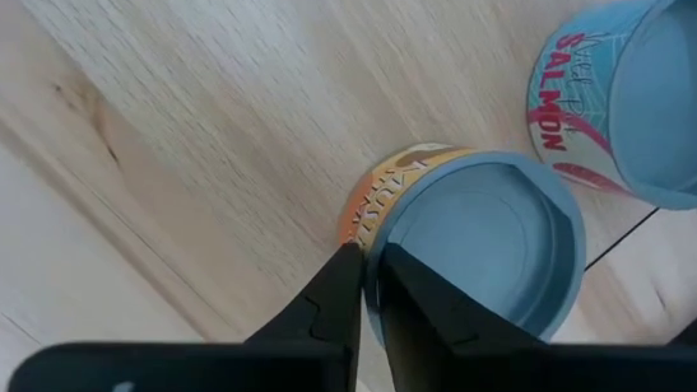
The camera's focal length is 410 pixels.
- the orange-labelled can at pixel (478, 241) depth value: 12.1 cm
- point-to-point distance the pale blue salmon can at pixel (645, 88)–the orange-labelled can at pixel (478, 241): 7.6 cm
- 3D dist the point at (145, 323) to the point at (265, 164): 8.4 cm
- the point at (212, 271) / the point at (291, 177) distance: 5.3 cm
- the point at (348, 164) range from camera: 17.9 cm
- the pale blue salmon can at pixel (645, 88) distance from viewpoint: 13.3 cm
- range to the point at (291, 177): 17.3 cm
